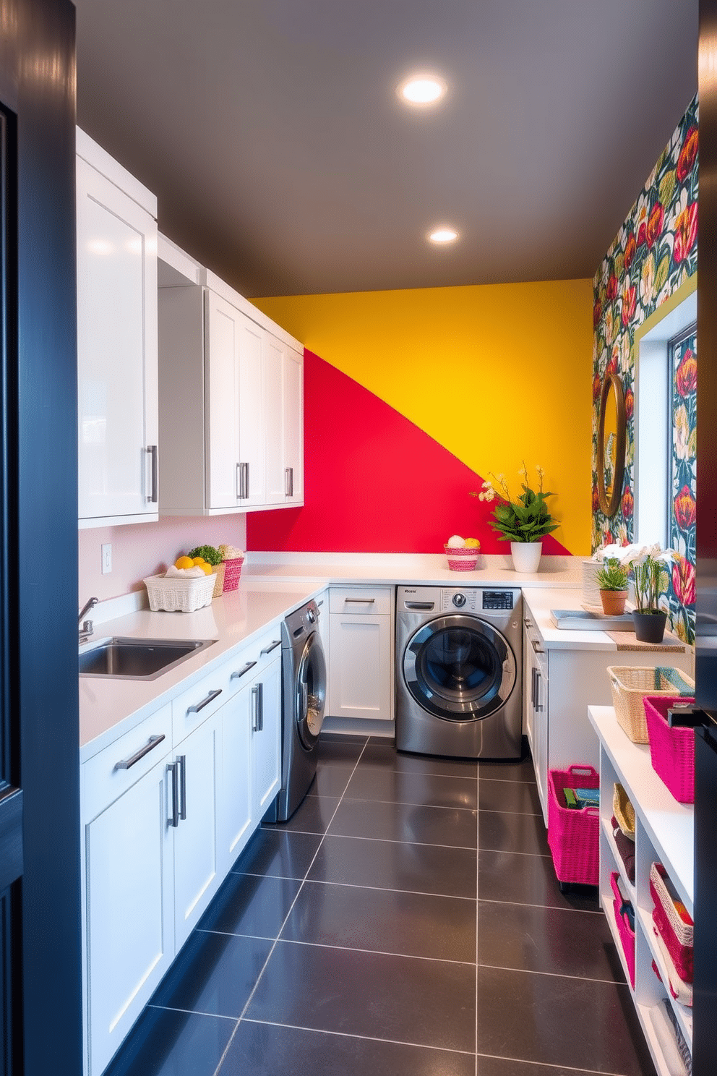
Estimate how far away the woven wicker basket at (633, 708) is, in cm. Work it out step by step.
Opposite edges: (611, 692), (695, 692)
Actual size ≈ 22.9 cm
Size in pixels = 695 - 611 = 84 px
Focal length ≈ 720 px
Depth = focal length · actual size / size in pixels = 720 · 22.9 / 84 = 196.3 cm
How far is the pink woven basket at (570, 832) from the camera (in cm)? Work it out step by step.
Opposite edges: (573, 764), (573, 883)
Actual size ≈ 38.3 cm
Size in pixels = 883 - 764 = 119 px
Depth = focal length · actual size / size in pixels = 720 · 38.3 / 119 = 231.7 cm
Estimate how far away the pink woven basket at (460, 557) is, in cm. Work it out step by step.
Opposite edges: (445, 552), (479, 552)
Actual size ≈ 18.5 cm
Size in pixels = 479 - 445 = 34 px
Depth = focal length · actual size / size in pixels = 720 · 18.5 / 34 = 391.8 cm
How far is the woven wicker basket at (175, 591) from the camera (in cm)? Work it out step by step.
Opposite edges: (143, 581), (215, 579)
Actual size ≈ 29.6 cm
Size in pixels = √((215 - 143)² + (581 - 579)²) = 72 px
Depth = focal length · actual size / size in pixels = 720 · 29.6 / 72 = 296.0 cm
